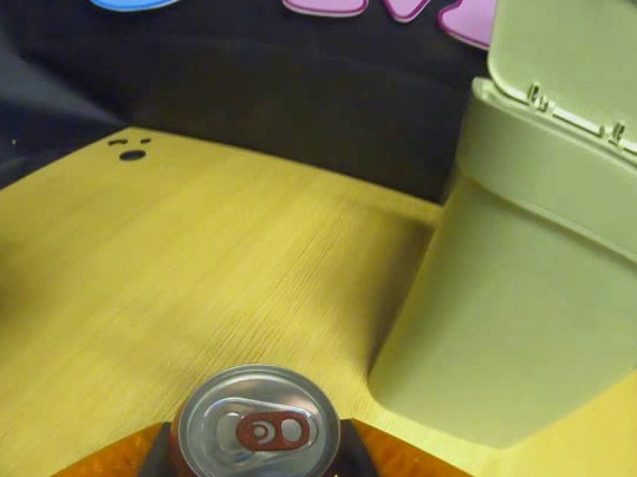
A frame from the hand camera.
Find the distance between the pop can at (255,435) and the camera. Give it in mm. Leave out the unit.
106
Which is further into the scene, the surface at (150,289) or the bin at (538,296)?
surface at (150,289)
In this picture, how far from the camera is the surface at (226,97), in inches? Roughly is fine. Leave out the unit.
24
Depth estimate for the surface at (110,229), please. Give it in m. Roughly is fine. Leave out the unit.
0.45
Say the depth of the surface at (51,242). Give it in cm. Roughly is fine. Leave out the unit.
41
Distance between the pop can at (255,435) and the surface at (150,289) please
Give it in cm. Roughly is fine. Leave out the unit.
31
